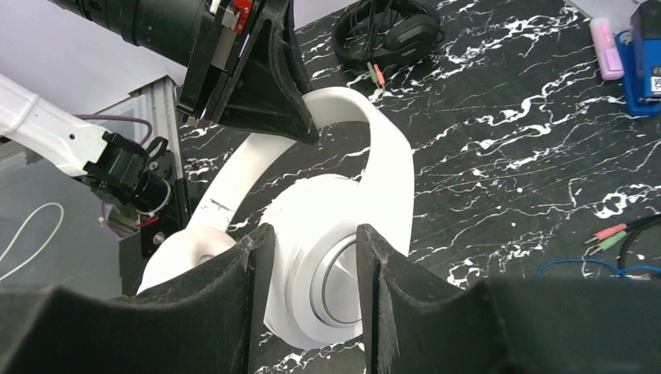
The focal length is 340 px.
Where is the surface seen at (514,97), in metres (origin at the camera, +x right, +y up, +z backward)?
(0.269, 0.136, -0.493)

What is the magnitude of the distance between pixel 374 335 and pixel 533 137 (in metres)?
0.47

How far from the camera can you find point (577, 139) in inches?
17.33

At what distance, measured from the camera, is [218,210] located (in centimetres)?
28.2

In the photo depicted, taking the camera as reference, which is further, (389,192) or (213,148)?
(213,148)

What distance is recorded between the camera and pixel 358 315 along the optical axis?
161mm

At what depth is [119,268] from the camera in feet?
1.72

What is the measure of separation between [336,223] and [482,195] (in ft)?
1.15

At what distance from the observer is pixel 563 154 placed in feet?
1.43

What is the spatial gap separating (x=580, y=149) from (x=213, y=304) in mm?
508

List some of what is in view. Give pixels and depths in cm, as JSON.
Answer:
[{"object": "black headset", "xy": [390, 32], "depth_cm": 52.8}]

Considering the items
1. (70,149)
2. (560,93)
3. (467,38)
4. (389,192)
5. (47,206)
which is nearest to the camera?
(389,192)

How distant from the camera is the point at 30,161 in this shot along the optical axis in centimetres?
71.6

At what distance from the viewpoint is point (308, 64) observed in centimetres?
63.7

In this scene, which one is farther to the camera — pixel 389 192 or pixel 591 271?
pixel 591 271

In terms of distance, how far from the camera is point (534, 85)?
49.4 centimetres

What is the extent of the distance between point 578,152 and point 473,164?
129mm

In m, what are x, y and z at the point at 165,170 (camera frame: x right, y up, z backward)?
(-0.294, 0.036, -0.597)
